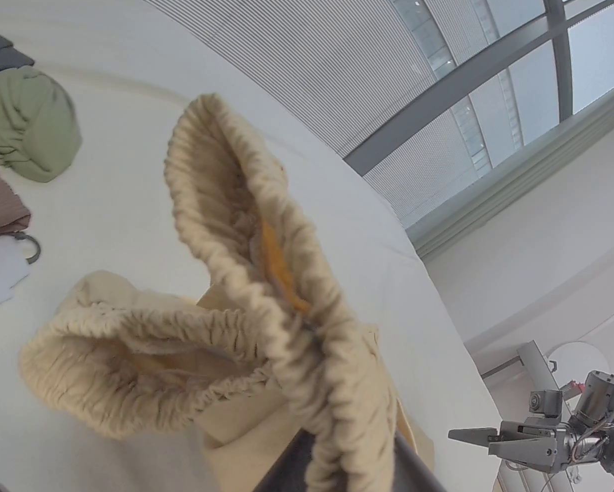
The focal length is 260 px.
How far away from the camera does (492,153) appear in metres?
1.526

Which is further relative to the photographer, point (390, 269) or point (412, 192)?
point (412, 192)

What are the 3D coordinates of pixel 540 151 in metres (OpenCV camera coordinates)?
(1.598, -0.730, 1.350)

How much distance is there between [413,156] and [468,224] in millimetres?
804

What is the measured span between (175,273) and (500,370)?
8.675 feet

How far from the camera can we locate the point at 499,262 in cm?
168.7

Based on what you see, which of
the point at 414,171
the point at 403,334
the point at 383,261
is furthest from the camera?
the point at 414,171

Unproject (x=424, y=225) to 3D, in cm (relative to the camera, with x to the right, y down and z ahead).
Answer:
(85.7, -16.2, 179.1)

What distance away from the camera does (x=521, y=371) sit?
5.470ft

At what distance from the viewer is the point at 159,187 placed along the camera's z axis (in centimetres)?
27.0

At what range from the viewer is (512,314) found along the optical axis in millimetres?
1512

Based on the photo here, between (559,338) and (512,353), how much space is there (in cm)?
47.8

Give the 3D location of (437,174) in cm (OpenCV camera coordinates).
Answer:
(85.6, -49.5, 158.7)

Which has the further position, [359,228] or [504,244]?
[504,244]

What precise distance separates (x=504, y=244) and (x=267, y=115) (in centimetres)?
194.8

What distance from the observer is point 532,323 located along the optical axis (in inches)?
70.20

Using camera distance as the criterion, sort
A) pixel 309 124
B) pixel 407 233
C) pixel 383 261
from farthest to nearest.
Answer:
pixel 407 233, pixel 309 124, pixel 383 261

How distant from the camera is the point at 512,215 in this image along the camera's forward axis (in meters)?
1.710

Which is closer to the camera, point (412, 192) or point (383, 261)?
point (383, 261)

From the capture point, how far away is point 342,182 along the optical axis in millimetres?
936

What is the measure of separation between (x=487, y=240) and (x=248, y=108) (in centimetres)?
199.6

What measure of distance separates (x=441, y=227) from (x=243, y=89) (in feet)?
5.314

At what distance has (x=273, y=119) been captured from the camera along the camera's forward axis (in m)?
0.746
